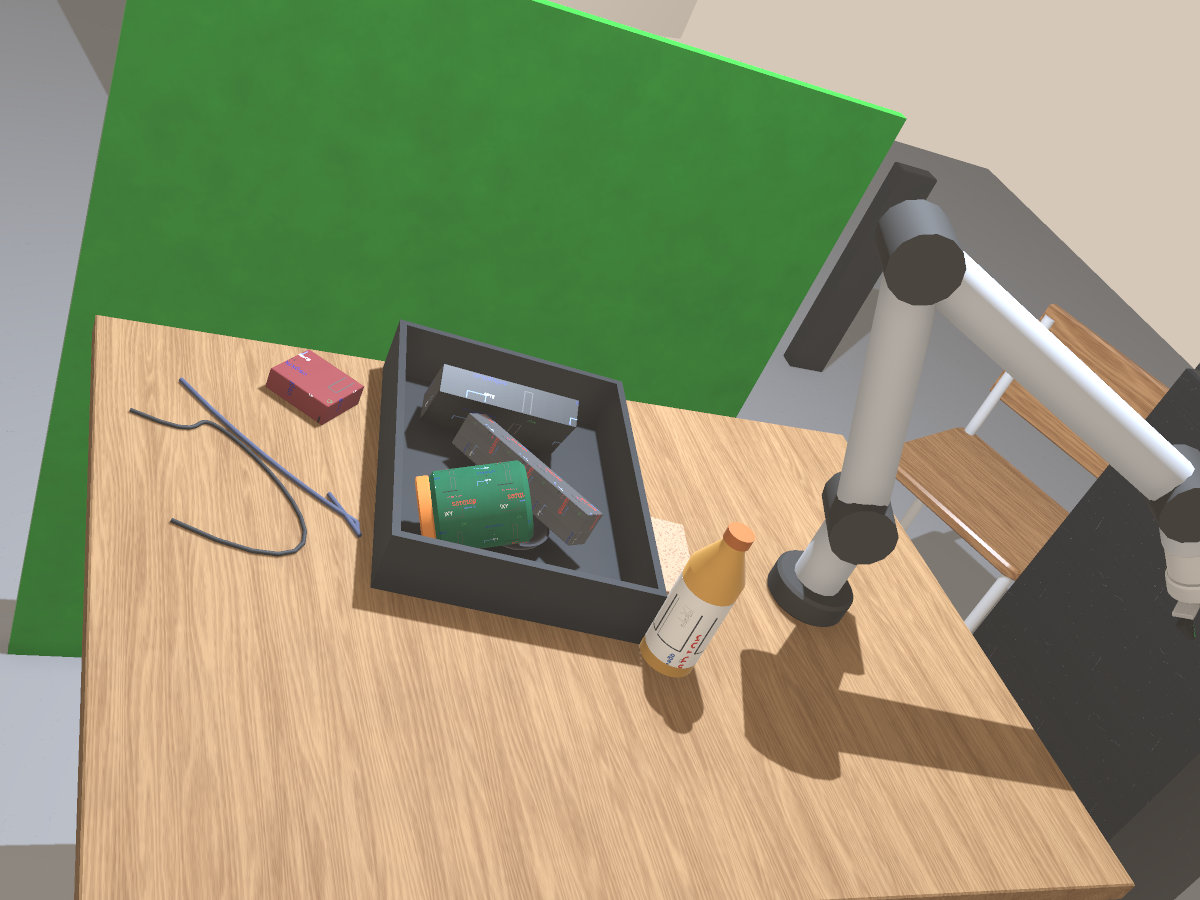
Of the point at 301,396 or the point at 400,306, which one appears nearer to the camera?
the point at 301,396

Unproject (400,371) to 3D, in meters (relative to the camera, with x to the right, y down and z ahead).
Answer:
(-0.232, -0.091, 1.437)

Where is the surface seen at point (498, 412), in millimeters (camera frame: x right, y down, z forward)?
(-121, -45, 1466)

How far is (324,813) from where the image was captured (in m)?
1.03

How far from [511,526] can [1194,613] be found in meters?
0.82

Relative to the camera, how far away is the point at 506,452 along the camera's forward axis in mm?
1412

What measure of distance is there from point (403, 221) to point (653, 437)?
0.47 m

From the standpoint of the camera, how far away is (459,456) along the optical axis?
1477mm

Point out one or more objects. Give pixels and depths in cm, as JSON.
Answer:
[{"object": "box", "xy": [314, 386], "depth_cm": 142.9}]

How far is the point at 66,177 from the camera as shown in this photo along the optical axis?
3.30 meters

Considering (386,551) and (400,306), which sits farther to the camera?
(400,306)

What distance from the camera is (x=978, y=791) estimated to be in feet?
4.51

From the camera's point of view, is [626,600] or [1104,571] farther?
[1104,571]

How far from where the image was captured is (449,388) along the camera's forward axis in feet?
4.71

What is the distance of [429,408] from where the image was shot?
4.830ft

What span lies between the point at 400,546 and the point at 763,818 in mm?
448

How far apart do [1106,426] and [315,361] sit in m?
0.90

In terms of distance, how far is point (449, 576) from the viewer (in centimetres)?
125.4
